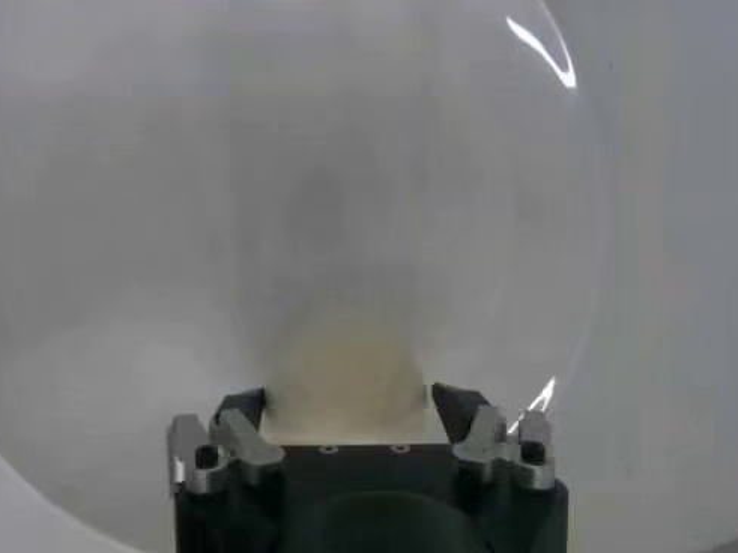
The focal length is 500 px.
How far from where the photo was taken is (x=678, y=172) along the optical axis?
322mm

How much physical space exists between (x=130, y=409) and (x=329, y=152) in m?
0.147

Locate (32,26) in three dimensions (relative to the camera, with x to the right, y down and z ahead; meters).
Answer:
(-0.127, -0.095, 0.177)

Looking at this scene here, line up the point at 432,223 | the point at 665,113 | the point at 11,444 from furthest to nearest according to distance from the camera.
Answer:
1. the point at 665,113
2. the point at 432,223
3. the point at 11,444

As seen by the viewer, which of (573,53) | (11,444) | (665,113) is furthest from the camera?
(665,113)

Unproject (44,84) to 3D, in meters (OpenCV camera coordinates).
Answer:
(-0.127, -0.075, 0.184)

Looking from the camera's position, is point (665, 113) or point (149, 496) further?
point (665, 113)

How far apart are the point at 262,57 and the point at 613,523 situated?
1.129 ft

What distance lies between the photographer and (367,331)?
0.247 meters

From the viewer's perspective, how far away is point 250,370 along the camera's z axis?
0.228 metres

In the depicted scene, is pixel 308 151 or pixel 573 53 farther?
pixel 573 53

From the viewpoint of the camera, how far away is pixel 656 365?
32.8cm

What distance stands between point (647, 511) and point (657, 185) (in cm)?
21.1

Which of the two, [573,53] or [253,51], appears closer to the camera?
[253,51]

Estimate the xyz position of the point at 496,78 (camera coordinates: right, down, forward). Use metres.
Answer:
(0.064, -0.099, 0.256)

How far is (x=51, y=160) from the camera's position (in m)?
0.189

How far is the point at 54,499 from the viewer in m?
0.196

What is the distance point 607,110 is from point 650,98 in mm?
34

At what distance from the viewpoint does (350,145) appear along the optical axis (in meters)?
0.238

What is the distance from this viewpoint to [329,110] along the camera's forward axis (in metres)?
0.233

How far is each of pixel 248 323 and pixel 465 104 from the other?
0.502ft

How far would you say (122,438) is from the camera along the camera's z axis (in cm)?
20.4

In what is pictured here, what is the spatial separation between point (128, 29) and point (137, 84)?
0.85 inches
